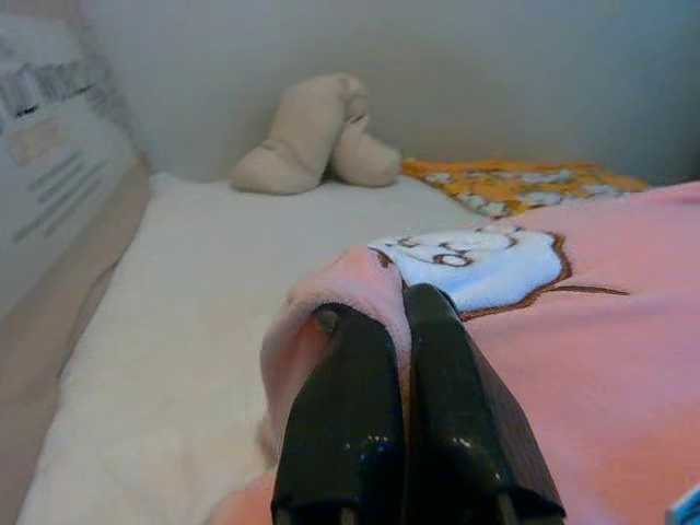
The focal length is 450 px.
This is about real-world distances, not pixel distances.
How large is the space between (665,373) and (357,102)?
1.195 m

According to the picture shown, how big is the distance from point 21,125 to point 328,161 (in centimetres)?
77.2

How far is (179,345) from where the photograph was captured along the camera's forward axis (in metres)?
0.547

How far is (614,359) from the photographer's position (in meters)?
0.097

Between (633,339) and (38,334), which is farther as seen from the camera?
(38,334)

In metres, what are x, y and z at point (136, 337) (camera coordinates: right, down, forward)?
(-0.274, 0.093, 0.557)

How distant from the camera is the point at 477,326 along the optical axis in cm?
11.1

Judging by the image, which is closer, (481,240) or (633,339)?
(633,339)

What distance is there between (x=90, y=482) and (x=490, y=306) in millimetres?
394

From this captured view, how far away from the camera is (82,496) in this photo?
0.353m

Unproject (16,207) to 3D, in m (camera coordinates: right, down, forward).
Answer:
(-0.393, -0.066, 0.514)

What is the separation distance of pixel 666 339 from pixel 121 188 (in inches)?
37.99

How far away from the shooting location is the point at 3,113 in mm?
553

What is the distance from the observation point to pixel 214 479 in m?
0.374

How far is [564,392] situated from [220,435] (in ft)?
1.290

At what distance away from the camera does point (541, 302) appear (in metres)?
0.117

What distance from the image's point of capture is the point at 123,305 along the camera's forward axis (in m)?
0.625

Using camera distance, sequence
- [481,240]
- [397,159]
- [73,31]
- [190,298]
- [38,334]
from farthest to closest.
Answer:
[397,159] > [73,31] > [190,298] > [38,334] > [481,240]

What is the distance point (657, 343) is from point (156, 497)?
38.2 cm

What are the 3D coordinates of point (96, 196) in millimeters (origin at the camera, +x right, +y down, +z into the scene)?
(-439, -114, 753)

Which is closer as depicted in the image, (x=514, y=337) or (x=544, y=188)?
(x=514, y=337)

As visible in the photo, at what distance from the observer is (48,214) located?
0.579 meters

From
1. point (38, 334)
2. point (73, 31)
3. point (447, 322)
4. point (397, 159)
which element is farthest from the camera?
point (397, 159)
